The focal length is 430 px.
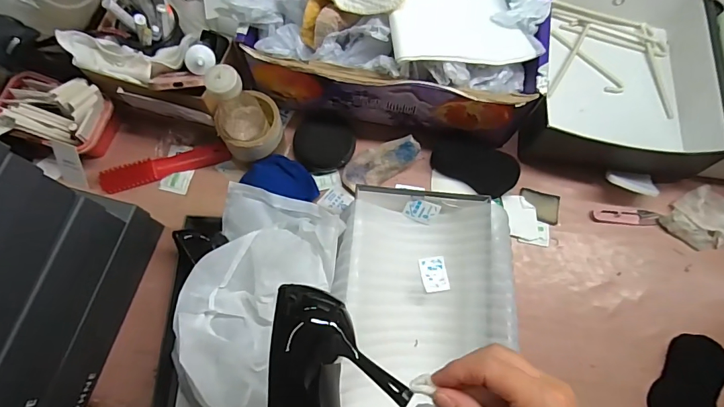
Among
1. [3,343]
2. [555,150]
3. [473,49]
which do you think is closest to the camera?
[3,343]

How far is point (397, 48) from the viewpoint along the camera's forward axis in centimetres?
50.8

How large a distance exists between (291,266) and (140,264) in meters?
0.24

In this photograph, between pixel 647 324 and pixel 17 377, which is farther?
pixel 647 324

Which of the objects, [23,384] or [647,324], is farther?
[647,324]

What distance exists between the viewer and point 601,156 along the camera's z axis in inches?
23.52

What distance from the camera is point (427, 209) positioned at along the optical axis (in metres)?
0.57

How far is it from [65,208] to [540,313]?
590 millimetres

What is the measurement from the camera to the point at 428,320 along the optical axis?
580mm

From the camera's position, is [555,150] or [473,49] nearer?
[473,49]

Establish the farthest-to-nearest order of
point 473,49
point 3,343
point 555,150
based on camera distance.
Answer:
1. point 555,150
2. point 473,49
3. point 3,343

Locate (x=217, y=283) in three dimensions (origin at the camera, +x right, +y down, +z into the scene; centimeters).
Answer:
(-17.5, 9.6, 51.4)

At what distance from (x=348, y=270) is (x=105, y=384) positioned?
0.36 metres

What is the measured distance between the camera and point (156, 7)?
0.58 m

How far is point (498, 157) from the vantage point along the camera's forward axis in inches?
24.80

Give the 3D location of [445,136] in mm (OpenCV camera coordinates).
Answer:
(127, -103, 647)

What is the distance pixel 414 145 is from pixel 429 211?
110mm

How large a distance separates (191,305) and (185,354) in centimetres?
7.0

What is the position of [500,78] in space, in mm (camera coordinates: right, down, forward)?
(178, -162, 550)

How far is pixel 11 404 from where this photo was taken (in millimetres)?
419

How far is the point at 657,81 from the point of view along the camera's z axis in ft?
2.29

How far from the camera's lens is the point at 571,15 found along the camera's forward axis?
73.1cm

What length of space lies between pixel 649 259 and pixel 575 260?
111 mm
